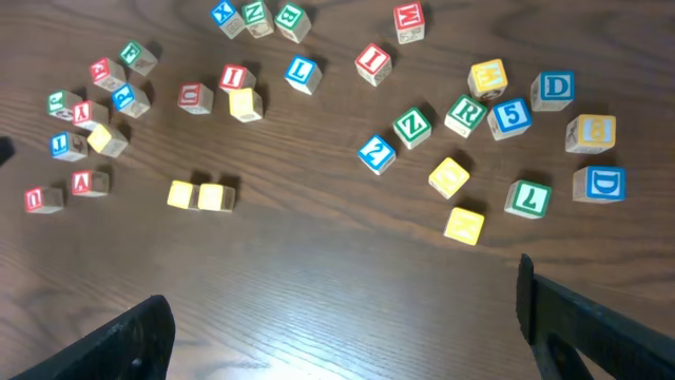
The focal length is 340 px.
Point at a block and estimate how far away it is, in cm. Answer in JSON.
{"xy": [598, 181], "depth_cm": 31.6}
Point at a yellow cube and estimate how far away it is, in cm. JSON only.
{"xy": [465, 222], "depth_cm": 33.9}
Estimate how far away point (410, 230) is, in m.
0.378
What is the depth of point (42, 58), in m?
0.550
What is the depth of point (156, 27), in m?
0.504
